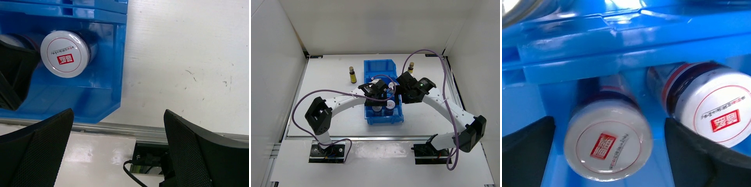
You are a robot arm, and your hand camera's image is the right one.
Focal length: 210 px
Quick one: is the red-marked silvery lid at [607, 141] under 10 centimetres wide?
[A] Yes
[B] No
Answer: [A] Yes
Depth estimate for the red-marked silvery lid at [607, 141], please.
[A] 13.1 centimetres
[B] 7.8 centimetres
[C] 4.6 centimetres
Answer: [A] 13.1 centimetres
